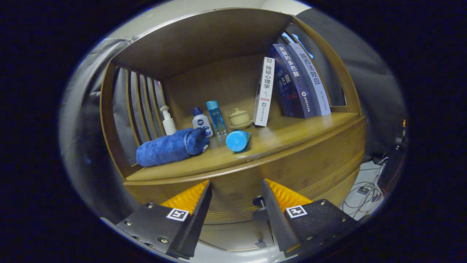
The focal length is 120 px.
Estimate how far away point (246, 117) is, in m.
0.387
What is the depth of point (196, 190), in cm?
11.5
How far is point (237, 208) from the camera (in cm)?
15.1
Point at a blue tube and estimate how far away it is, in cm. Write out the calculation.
Position in the image: (238, 140)
Endpoints: (226, 137), (248, 144)
Span in pixels = √((248 − 226)² + (144 − 137)²) = 23 px
Real span ≈ 3.4 cm
Depth = focal length × real span / span in pixels = 120 × 3.4 / 23 = 17.7 cm
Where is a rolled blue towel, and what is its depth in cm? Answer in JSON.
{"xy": [169, 147], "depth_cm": 20.8}
